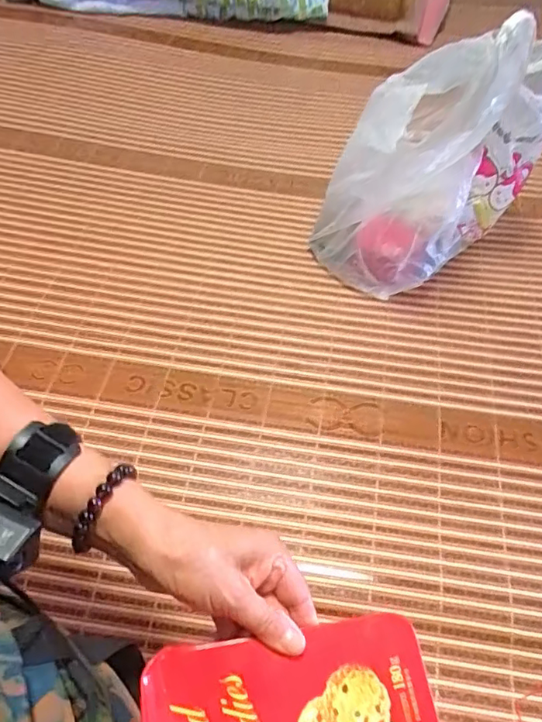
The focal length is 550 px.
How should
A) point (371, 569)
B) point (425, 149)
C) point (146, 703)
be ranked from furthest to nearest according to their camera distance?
1. point (425, 149)
2. point (371, 569)
3. point (146, 703)

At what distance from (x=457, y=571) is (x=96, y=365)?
0.438 meters

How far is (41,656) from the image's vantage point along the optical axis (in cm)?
31.9

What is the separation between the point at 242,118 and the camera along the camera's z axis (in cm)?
103.0

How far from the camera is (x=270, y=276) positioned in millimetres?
756

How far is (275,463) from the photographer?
55.5 centimetres

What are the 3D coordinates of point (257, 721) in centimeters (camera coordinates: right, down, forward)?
(-0.9, 21.7, 31.3)

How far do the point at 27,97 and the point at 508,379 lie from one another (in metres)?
0.937

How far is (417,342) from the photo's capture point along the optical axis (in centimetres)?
65.7

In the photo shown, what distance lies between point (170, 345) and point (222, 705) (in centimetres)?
41.3

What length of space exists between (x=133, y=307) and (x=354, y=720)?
521mm

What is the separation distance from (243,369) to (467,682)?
1.239 feet

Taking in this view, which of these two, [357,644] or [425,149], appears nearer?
[357,644]

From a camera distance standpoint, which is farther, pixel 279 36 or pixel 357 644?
pixel 279 36

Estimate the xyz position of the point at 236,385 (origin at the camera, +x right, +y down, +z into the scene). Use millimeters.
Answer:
(-38, 29, 613)

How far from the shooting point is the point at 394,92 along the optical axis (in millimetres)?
635

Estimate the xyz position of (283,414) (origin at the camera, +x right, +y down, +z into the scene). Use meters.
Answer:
(0.014, 0.059, 0.589)

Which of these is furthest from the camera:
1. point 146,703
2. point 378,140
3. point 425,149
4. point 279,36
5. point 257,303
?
point 279,36

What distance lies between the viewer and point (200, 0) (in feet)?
3.611

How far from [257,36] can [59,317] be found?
0.765 meters

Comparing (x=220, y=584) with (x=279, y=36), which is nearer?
(x=220, y=584)

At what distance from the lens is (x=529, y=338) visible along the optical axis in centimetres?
66.1

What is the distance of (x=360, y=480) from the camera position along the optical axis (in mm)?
542
